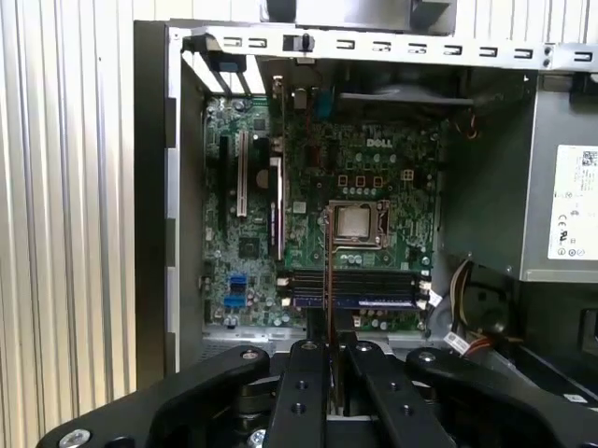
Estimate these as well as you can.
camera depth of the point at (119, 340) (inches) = 16
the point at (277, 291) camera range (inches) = 15
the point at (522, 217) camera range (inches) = 10
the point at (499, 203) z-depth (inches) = 11
